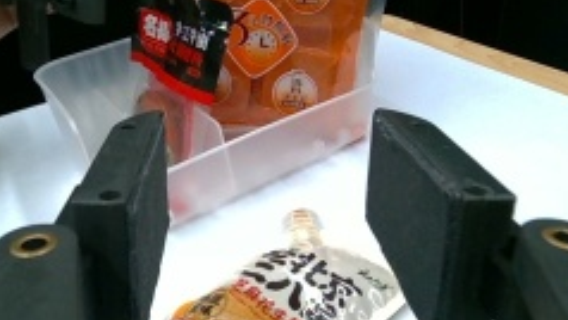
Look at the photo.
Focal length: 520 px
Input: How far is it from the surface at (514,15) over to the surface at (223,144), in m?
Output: Around 1.563 metres, point to point.
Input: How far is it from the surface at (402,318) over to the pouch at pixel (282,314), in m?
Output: Around 0.061 metres, point to point.
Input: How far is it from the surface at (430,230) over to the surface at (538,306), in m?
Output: Around 0.020 metres, point to point.
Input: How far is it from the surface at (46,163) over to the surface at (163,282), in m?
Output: Around 0.190 metres, point to point.
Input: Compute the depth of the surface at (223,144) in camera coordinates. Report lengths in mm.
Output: Maybe 335 millimetres.
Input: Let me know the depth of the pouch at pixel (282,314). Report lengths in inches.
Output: 10.5 inches from the camera.
